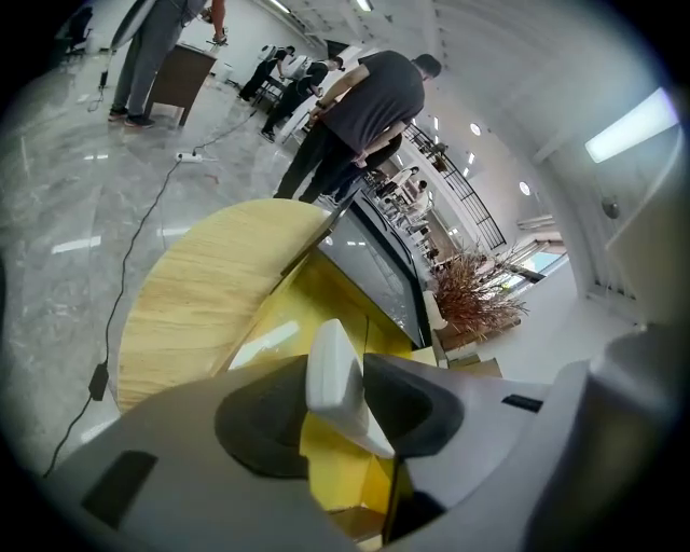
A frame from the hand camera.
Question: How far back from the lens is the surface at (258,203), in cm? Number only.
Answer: 18.6

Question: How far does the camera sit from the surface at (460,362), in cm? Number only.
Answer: 196.6

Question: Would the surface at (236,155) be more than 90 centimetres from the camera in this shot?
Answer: Yes

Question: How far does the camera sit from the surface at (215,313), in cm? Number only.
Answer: 10.5

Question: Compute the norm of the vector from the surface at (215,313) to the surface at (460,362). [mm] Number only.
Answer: 2922

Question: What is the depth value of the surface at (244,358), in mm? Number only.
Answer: 101

